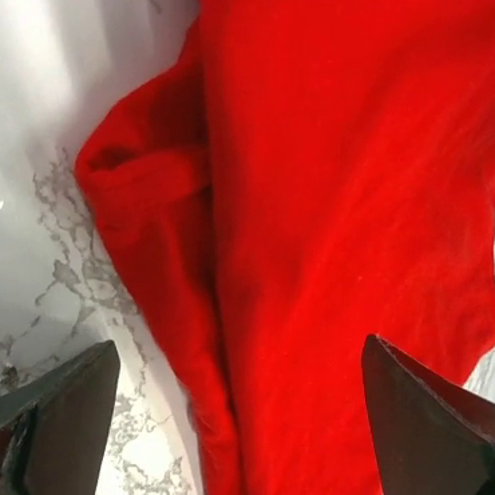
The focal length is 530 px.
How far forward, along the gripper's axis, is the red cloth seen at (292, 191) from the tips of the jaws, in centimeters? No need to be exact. 4 cm more.
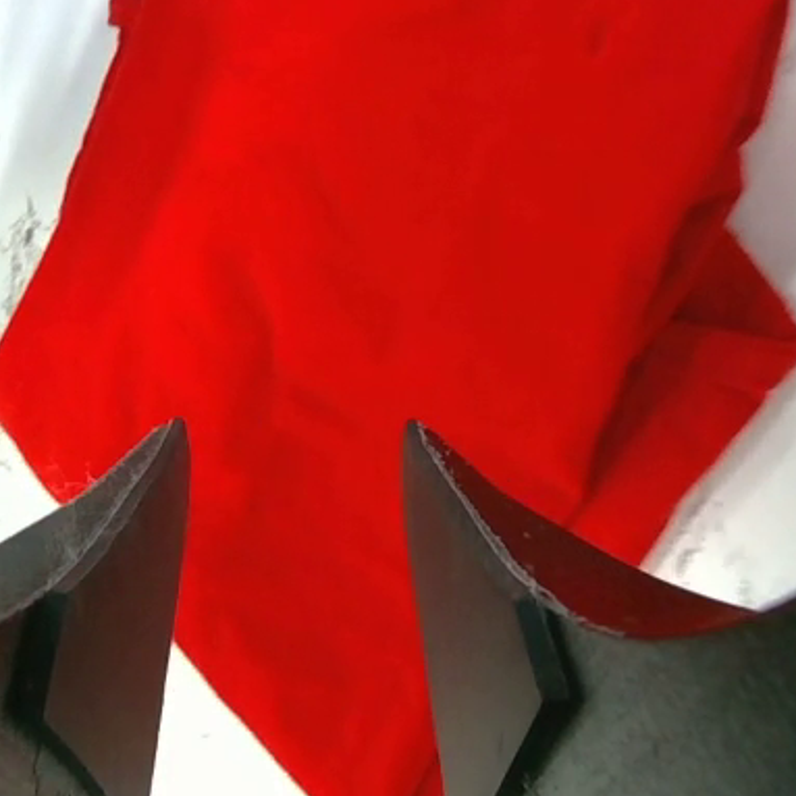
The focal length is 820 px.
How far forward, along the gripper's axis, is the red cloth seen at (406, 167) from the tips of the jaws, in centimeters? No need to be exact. 12 cm more.
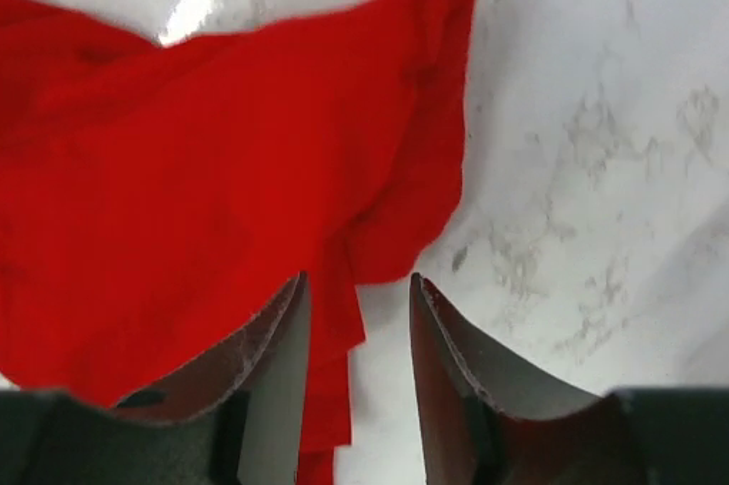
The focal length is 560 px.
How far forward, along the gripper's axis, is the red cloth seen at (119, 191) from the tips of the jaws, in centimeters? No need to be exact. 8 cm more.
